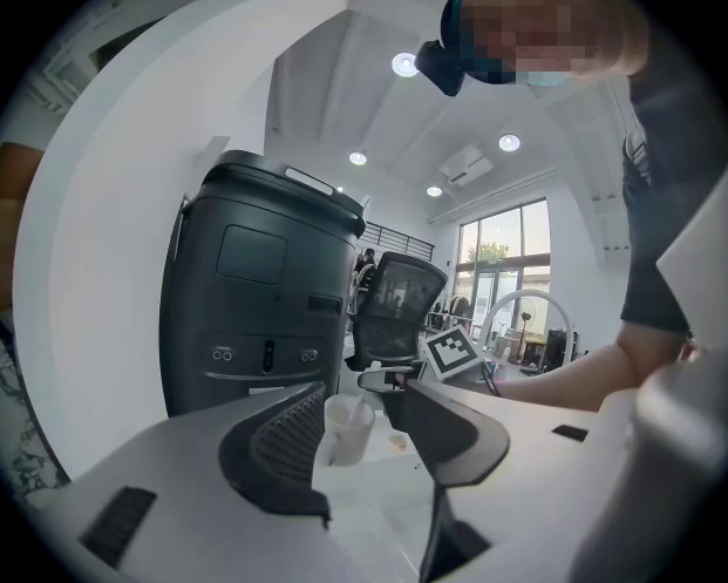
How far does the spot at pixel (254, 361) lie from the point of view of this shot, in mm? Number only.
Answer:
399
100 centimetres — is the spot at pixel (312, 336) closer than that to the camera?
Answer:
yes
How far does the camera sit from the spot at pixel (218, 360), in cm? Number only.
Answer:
34.4
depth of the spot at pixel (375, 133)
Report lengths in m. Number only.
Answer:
4.072
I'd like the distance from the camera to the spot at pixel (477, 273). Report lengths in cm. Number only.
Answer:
550.1
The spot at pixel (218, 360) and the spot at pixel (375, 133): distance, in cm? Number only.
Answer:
606.1
